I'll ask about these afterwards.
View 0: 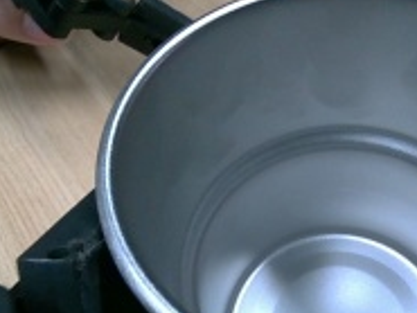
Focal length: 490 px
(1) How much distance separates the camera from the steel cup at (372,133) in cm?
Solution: Around 10.8 centimeters
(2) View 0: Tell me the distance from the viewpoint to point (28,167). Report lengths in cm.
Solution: Around 21.7 centimeters
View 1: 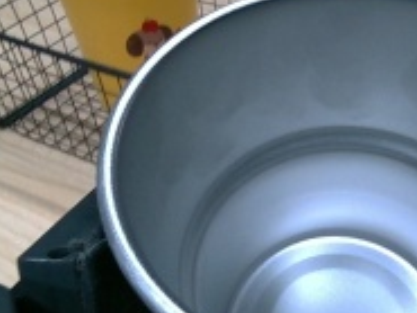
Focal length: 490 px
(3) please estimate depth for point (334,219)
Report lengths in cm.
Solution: Around 12.4 centimeters
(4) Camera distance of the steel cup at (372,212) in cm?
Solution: Around 12.0 centimeters
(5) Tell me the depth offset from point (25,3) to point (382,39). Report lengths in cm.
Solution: Around -41.7 centimeters
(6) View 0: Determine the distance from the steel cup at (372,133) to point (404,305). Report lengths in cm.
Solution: Around 4.3 centimeters
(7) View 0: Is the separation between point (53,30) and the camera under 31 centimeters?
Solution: Yes
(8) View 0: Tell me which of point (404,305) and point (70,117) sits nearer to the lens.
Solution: Point (404,305)
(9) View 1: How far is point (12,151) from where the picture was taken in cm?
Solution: Around 33.6 centimeters
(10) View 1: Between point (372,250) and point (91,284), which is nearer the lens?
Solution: Point (91,284)
